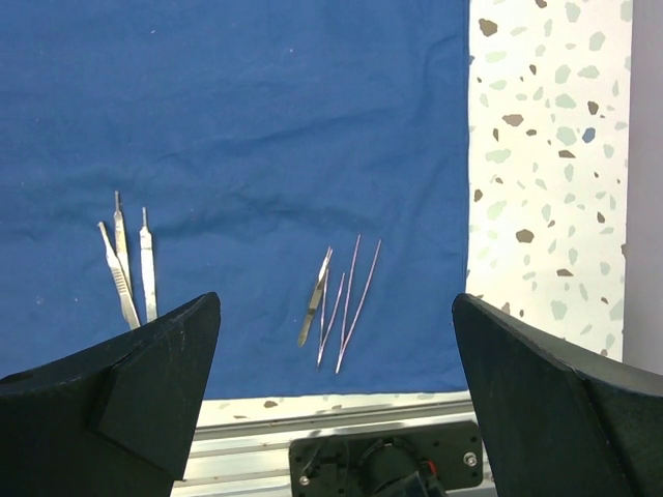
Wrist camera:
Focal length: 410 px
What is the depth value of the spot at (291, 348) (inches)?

15.5 in

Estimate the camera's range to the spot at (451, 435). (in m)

0.421 m

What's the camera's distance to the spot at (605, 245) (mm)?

416 mm

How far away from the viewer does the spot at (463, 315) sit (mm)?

139 mm

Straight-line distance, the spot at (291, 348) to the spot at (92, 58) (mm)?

311 mm

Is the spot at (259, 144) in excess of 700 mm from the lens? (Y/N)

N

